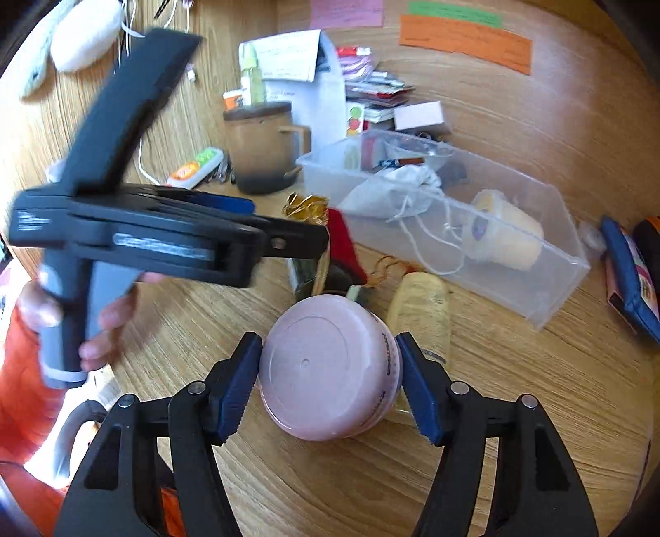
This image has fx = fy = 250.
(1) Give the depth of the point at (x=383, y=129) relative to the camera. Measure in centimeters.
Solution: 31.9 cm
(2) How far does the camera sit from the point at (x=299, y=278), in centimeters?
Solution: 16.5 cm
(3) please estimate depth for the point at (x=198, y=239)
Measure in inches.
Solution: 2.8 in
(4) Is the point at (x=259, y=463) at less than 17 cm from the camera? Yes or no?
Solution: yes
